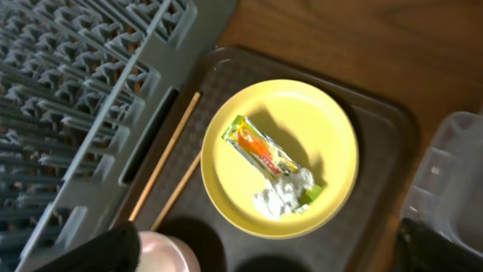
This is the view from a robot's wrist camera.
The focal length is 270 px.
### Determine the physical width of the yellow plate. Measure in mm. Format: JSON
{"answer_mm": 186}

### Camera distance of the yellow plate? Measure in mm. Format: JSON
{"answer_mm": 333}

